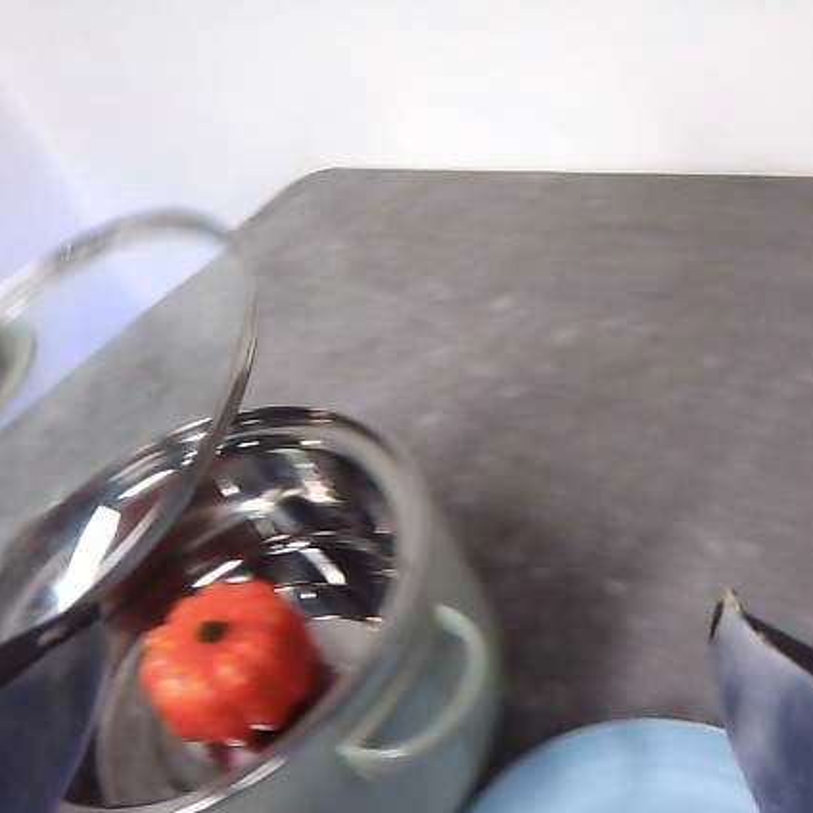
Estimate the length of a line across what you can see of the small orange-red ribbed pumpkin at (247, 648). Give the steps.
Real span ≈ 7.9 cm
Edges: (166, 725), (293, 606)
Span in pixels = √((293 - 166)² + (725 - 606)²) = 174 px
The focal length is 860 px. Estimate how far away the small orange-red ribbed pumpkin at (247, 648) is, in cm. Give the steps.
Distance from the camera = focal length × real span / span in pixels = 860 × 7.9 / 174 = 39.0 cm
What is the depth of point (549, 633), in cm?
47.2
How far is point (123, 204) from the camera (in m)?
1.434
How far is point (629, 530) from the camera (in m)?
0.503
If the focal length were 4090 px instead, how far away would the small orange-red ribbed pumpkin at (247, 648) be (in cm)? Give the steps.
Distance from the camera = focal length × real span / span in pixels = 4090 × 7.9 / 174 = 185.7 cm
